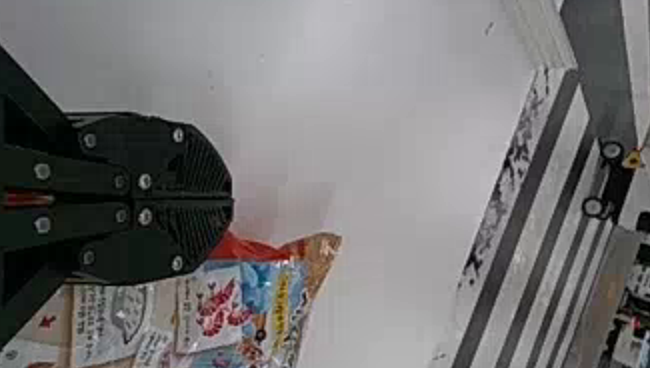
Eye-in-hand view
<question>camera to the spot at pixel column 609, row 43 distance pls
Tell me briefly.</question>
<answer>Depth: 3.15 metres.</answer>
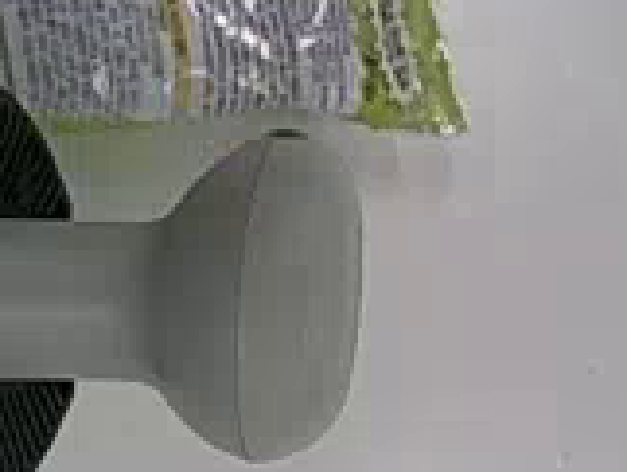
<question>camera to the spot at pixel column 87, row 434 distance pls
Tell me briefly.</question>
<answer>Depth: 0.30 metres.</answer>
